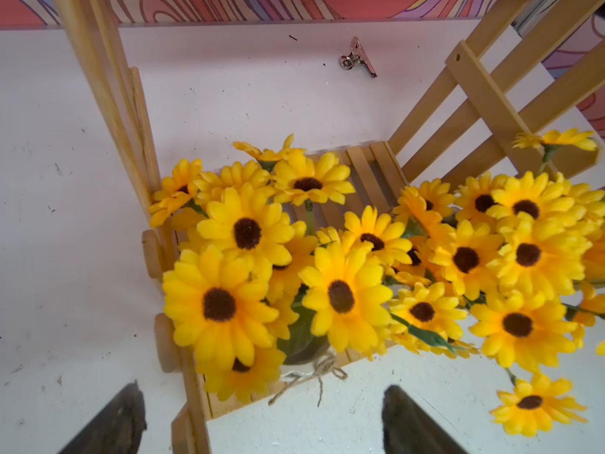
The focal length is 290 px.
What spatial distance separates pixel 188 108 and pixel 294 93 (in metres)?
0.149

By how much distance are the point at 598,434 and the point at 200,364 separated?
0.439 meters

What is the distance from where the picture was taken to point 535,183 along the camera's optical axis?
17.6 centimetres

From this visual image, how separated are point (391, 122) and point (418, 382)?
1.036ft

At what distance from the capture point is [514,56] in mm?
265

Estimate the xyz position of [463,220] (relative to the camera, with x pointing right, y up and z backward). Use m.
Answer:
(0.084, 0.003, -0.173)

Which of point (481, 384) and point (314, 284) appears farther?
point (481, 384)

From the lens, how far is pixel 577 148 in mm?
223

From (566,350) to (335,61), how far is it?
1.424 ft

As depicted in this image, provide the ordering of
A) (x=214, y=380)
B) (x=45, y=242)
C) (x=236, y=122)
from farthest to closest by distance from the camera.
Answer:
(x=236, y=122) > (x=45, y=242) > (x=214, y=380)

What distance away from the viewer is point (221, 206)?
113 millimetres

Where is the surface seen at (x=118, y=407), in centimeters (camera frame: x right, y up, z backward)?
(-5.1, -4.7, -7.3)

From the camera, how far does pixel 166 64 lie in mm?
375

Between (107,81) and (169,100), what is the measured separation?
0.304m

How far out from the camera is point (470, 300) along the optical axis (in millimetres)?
171

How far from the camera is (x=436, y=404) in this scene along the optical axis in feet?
0.984

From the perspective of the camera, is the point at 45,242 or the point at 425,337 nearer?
the point at 425,337

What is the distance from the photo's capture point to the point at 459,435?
0.295 m

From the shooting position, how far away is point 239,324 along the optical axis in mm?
91

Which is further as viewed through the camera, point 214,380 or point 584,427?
point 584,427

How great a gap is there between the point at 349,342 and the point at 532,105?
246 mm

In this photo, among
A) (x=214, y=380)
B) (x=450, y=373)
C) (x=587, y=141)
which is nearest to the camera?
(x=214, y=380)

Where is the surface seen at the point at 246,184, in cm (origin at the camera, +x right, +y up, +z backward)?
(-2.4, 1.6, -11.8)
